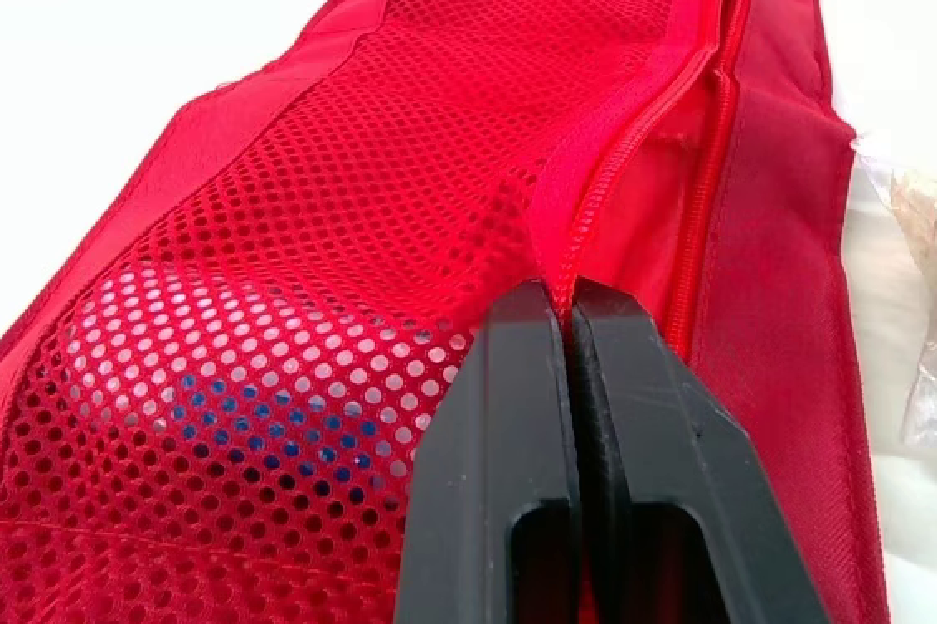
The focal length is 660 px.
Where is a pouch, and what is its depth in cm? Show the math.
Pixel: (378, 170)
Opposite edges: (75, 248), (839, 248)
Span in the image = 839 - 75 = 764 px
True span ≈ 18.4 cm
Depth = focal length · true span / span in the image = 660 · 18.4 / 764 = 15.9 cm
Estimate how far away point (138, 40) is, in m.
0.247
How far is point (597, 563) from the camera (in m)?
0.062
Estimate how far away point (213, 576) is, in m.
0.093
